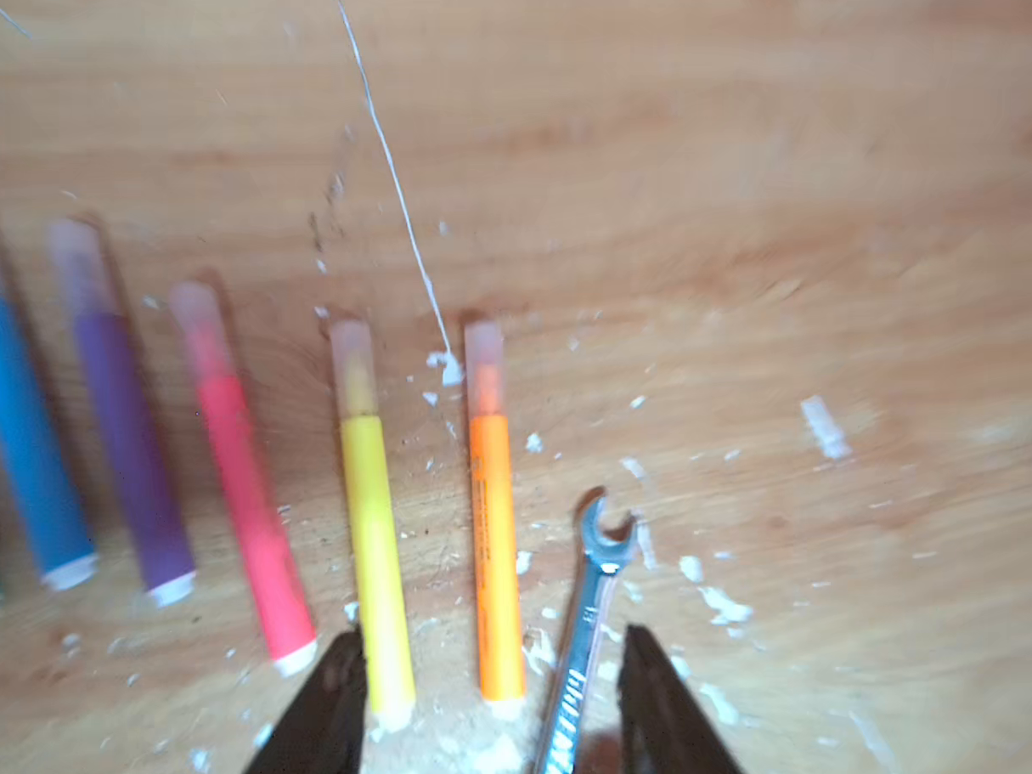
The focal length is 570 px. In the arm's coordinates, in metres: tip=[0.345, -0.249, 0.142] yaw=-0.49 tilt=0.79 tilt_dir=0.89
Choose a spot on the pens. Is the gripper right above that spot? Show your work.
Pens: at (134, 446)
Where the gripper would land: (412, 588)
Gap right in the picture: about -0.099 m
Gap up in the picture: about 0.047 m
Picture right, in the arm's axes = (cos(yaw), sin(yaw)) = (cos(-0.49), sin(-0.49)) = (0.882, -0.471)
Picture up, in the arm's axes = (-sin(yaw), cos(yaw)) = (0.471, 0.882)
Move = gap right * picture right + gap up * picture up = -0.099 * (0.882, -0.471) + 0.047 * (0.471, 0.882) = (-0.065, 0.088) m
Target = tip + move = (0.345, -0.249) + (-0.065, 0.088) = (0.280, -0.161) m
Distance to move = sqrt((-0.065)^2 + 0.088^2) = 0.109 m
Lined up (within 0.02 m)? 0.109 >= 0.02, so no
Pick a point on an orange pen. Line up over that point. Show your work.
Orange pen: at (496, 550)
Where the gripper would land: (412, 588)
Gap right in the picture: about 0.031 m
Gap up in the picture: about 0.012 m
Picture right, in the arm's axes = (cos(yaw), sin(yaw)) = (cos(-0.49), sin(-0.49)) = (0.882, -0.471)
Picture up, in the arm's axes = (-sin(yaw), cos(yaw)) = (0.471, 0.882)
Move = gap right * picture right + gap up * picture up = 0.031 * (0.882, -0.471) + 0.012 * (0.471, 0.882) = (0.033, -0.004) m
Target = tip + move = (0.345, -0.249) + (0.033, -0.004) = (0.378, -0.253) m
Distance to move = sqrt(0.033^2 + (-0.004)^2) = 0.033 m
Lined up to begin with (within 0.02 m)? 0.033 >= 0.02, so no
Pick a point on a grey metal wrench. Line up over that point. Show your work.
Grey metal wrench: at (586, 619)
Where the gripper would land: (412, 588)
Gap right in the picture: about 0.067 m
Gap up in the picture: about -0.012 m
Picture right, in the arm's axes = (cos(yaw), sin(yaw)) = (cos(-0.49), sin(-0.49)) = (0.882, -0.471)
Picture up, in the arm's axes = (-sin(yaw), cos(yaw)) = (0.471, 0.882)
Move = gap right * picture right + gap up * picture up = 0.067 * (0.882, -0.471) + (-0.012) * (0.471, 0.882) = (0.053, -0.042) m
Target = tip + move = (0.345, -0.249) + (0.053, -0.042) = (0.398, -0.291) m
Distance to move = sqrt(0.053^2 + (-0.042)^2) = 0.068 m
Lined up to begin with (within 0.02 m)? 0.068 >= 0.02, so no
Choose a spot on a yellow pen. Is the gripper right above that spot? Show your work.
Yellow pen: at (376, 550)
Where the gripper would land: (412, 588)
Gap right in the picture: about -0.014 m
Gap up in the picture: about 0.013 m
Picture right, in the arm's axes = (cos(yaw), sin(yaw)) = (cos(-0.49), sin(-0.49)) = (0.882, -0.471)
Picture up, in the arm's axes = (-sin(yaw), cos(yaw)) = (0.471, 0.882)
Move = gap right * picture right + gap up * picture up = -0.014 * (0.882, -0.471) + 0.013 * (0.471, 0.882) = (-0.006, 0.018) m
Target = tip + move = (0.345, -0.249) + (-0.006, 0.018) = (0.339, -0.231) m
Distance to move = sqrt((-0.006)^2 + 0.018^2) = 0.019 m
Lined up (within 0.02 m)? 0.019 < 0.02, so yes
